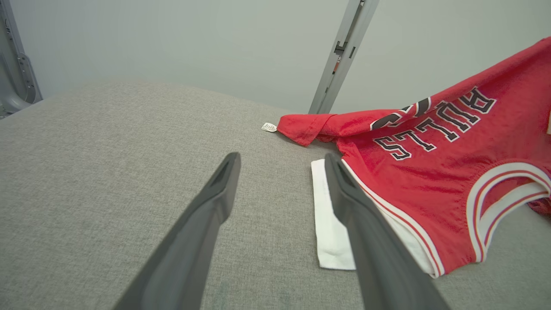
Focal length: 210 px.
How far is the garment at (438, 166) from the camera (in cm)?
25.3
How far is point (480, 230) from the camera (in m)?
0.239
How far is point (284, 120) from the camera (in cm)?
33.2
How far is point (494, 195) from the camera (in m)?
0.245
